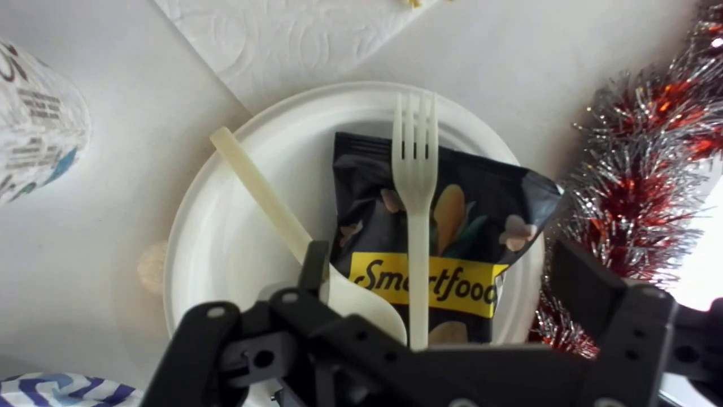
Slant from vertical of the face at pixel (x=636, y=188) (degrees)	68 degrees
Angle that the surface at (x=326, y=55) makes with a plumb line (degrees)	89 degrees
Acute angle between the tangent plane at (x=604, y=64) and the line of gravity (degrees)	90 degrees
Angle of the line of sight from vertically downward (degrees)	18 degrees
